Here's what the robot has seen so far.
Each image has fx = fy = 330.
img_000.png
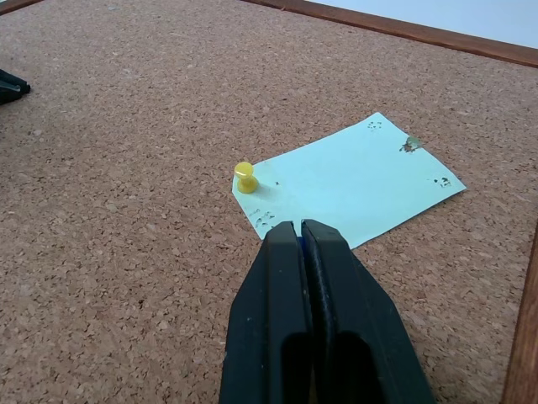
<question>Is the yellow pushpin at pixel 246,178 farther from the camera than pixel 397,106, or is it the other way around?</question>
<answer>Pixel 397,106</answer>
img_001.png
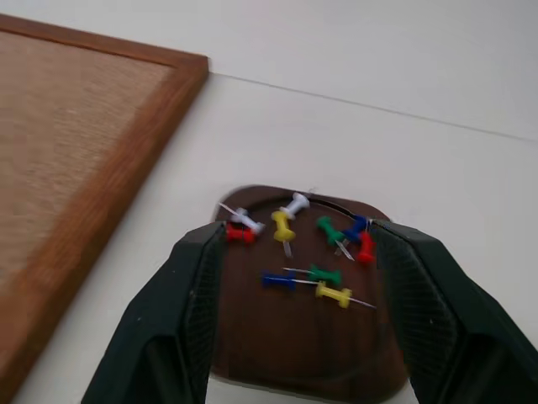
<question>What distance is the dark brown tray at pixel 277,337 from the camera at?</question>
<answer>13.4 centimeters</answer>
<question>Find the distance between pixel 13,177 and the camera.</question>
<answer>15.3 centimeters</answer>
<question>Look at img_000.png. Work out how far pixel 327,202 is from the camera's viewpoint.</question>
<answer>11.9 centimeters</answer>
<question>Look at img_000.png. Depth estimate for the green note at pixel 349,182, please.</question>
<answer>12.5 centimeters</answer>
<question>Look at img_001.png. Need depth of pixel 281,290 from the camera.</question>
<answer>14.7 centimeters</answer>
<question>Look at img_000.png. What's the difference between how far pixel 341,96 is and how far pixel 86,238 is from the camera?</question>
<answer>5.0 centimeters</answer>
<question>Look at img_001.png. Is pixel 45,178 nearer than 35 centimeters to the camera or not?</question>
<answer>Yes</answer>
